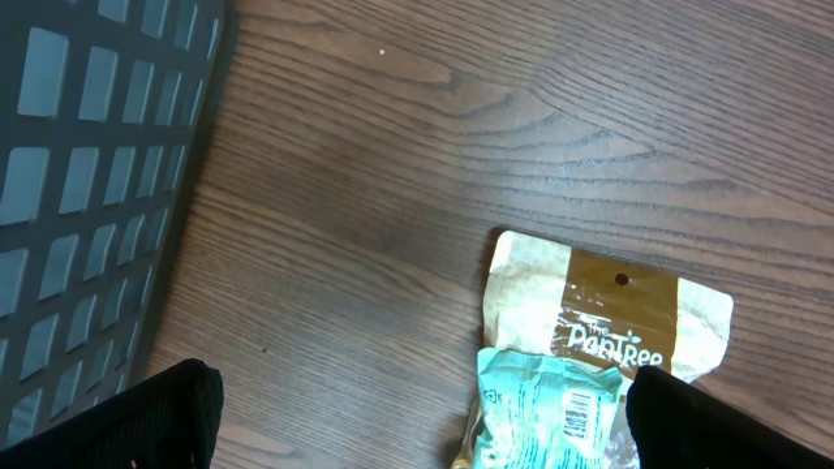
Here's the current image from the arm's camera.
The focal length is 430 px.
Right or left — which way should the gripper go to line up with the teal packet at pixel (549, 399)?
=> right
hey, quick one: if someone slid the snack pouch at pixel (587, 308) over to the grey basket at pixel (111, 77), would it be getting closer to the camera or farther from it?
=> closer
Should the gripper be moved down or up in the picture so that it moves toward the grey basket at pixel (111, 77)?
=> up
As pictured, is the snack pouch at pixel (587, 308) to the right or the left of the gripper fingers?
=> right
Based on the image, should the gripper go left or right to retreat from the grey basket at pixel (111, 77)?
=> right
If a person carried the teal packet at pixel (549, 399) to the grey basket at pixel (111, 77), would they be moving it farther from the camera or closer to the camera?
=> closer
